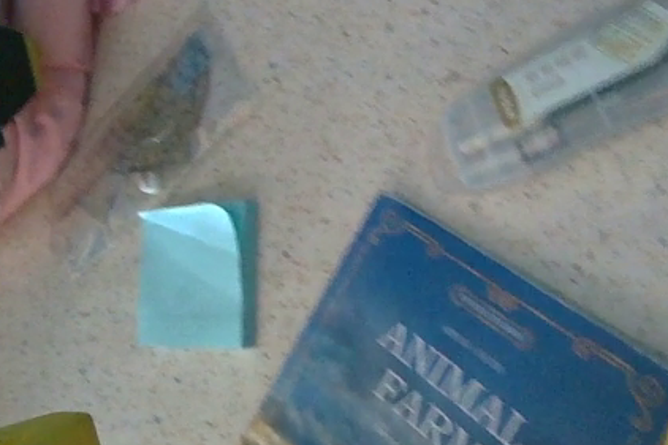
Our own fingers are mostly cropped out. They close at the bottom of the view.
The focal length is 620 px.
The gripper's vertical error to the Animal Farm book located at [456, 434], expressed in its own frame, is 11.3 cm down.
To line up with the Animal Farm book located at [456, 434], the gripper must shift right.
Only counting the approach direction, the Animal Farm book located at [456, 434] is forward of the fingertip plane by 11.1 cm.
